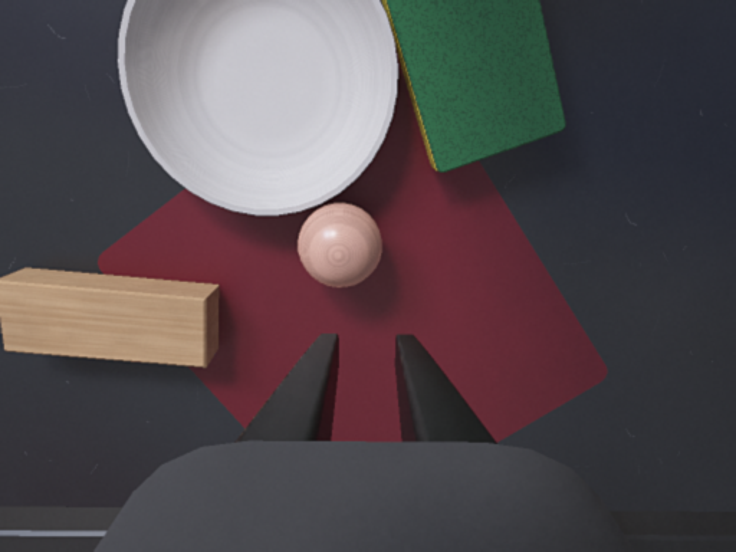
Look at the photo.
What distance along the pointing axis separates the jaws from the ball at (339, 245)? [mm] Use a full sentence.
The gripper's remaining advance to be level with the ball at (339, 245) is 95 millimeters.
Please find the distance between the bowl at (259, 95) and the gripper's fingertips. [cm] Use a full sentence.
The bowl at (259, 95) is located 17.3 centimeters from the end effector's fingertips.
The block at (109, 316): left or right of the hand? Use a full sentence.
From the hand's current position, the block at (109, 316) is to the left.
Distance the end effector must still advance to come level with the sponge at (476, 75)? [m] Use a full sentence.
The forward distance from the fingertips along the tool axis to the sponge at (476, 75) is 0.117 meters.
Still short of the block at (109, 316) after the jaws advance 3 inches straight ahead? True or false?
true
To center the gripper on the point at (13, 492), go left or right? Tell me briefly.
The point at (13, 492) lies to the gripper's left.
